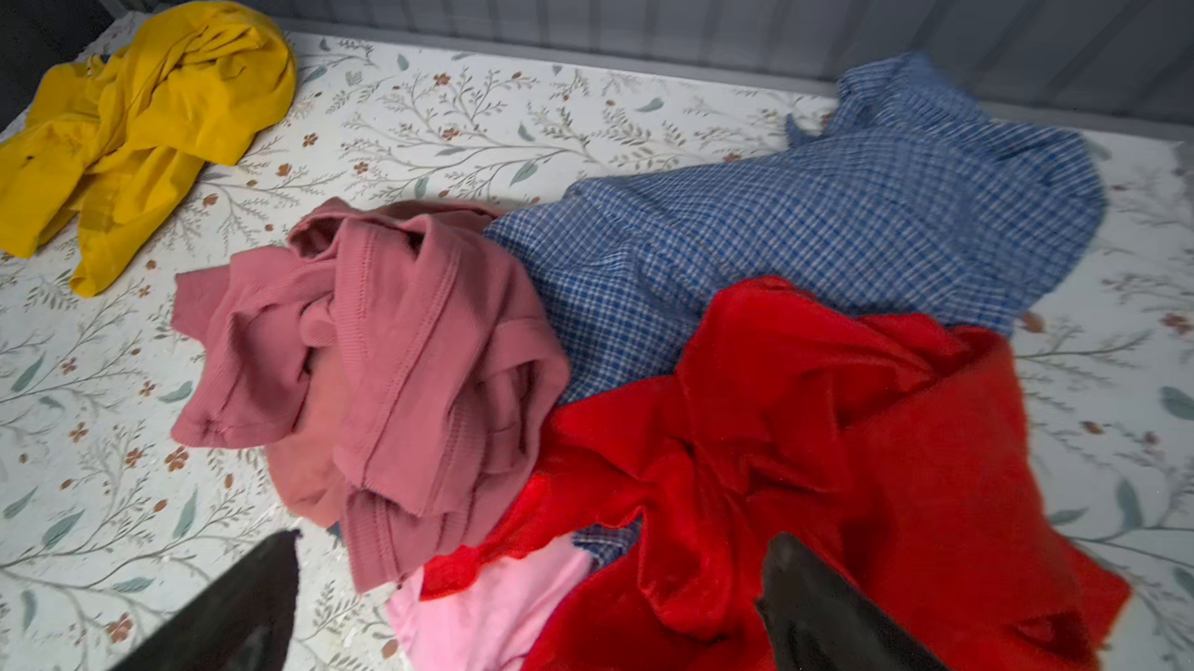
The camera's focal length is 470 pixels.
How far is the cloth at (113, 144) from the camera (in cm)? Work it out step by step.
Real size: about 30.9 cm
Endpoints: (4, 250), (252, 10)
Apparent size = sqrt((252 - 4)^2 + (250 - 10)^2) = 345 px
Distance = focal length * real size / apparent size = 470 * 30.9 / 345 = 42.1 cm
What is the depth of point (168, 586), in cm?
30.2
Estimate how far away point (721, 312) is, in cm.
25.2
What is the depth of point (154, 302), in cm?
40.7
